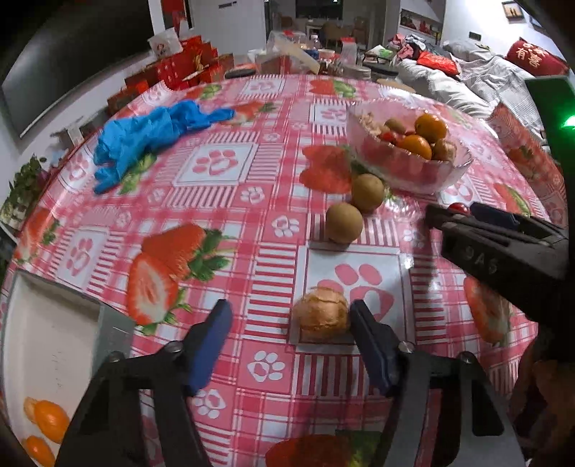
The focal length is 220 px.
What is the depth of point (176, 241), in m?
0.15
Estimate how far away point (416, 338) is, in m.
0.11
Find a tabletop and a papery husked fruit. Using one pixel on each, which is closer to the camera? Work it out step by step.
Tabletop: pixel (252, 230), depth ≈ 15.8 cm
Papery husked fruit: pixel (322, 316), depth ≈ 10.4 cm
Depths: 10.4 < 15.8
Closer to the camera: papery husked fruit
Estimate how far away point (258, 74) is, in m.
0.53
